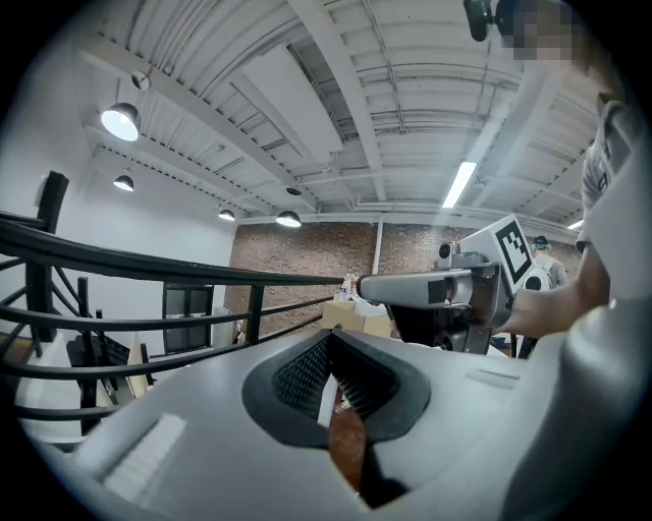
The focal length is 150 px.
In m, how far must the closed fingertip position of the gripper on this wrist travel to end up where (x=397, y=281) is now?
0.06

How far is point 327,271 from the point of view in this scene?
3952 mm

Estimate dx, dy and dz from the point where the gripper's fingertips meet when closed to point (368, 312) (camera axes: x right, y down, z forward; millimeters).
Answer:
(220, 262, 682)

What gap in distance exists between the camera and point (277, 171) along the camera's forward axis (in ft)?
9.07

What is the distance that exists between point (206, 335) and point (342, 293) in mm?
6370

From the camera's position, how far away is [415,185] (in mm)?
2765

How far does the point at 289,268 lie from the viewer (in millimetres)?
4443

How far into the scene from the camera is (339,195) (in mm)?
3850

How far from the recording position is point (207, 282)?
0.52 metres

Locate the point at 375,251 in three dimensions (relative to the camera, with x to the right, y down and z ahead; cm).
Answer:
(115.7, -7.7, 353.6)

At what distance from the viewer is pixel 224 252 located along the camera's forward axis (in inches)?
213.41

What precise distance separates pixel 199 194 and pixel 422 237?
6790mm

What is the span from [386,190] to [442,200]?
135.4 cm

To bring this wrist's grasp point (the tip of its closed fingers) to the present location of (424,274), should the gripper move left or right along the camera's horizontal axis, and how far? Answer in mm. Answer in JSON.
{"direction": "right", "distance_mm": 76}

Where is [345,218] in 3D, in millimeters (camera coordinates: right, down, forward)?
(503, -956, 3899)

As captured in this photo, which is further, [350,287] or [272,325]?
[272,325]

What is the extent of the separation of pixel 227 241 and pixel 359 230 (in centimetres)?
504.4

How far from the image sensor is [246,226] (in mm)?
5727

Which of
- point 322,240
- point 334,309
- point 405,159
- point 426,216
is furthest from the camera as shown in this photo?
point 322,240

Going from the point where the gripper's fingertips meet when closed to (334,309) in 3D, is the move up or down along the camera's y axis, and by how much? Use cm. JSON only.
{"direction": "down", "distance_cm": 19.0}

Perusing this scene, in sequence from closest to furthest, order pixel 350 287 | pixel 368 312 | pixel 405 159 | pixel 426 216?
pixel 368 312
pixel 350 287
pixel 405 159
pixel 426 216

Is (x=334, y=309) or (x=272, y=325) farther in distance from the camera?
(x=272, y=325)

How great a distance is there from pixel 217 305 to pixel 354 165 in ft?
22.52

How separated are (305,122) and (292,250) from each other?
3448 millimetres

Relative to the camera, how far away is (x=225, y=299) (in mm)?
5547

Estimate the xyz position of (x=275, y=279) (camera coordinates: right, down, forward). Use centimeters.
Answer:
(-30.1, 14.4, 88.1)

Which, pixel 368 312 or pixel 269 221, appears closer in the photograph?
pixel 368 312
